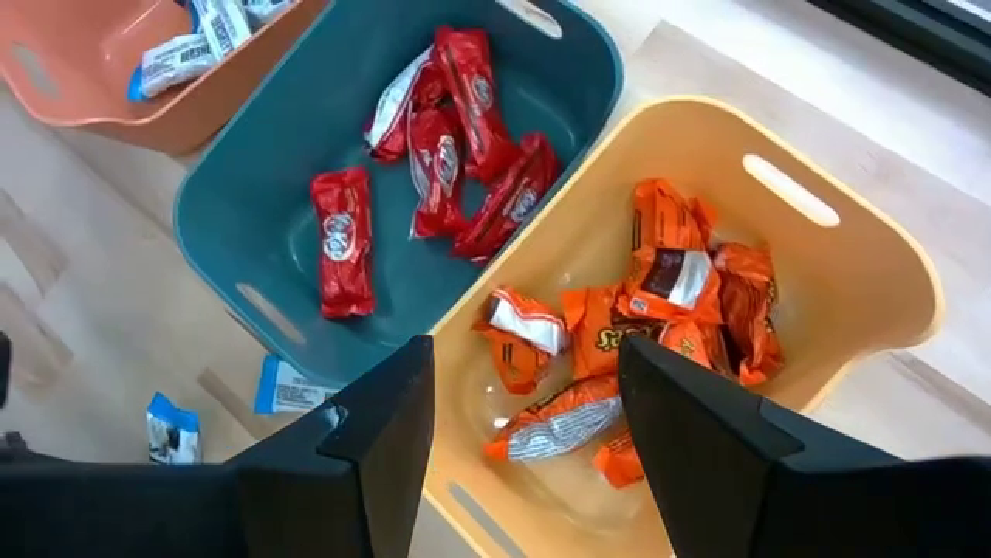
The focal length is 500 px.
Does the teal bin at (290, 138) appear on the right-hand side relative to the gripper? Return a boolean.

false

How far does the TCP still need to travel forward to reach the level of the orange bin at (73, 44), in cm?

26.8 centimetres

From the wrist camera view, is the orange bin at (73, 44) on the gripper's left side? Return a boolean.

true

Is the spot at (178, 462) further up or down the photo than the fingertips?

down

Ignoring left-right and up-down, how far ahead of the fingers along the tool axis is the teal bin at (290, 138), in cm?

18.7 centimetres

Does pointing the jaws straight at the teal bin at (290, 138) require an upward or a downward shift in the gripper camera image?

up

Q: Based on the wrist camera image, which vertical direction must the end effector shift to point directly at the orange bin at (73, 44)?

up

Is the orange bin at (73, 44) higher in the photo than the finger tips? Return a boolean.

true

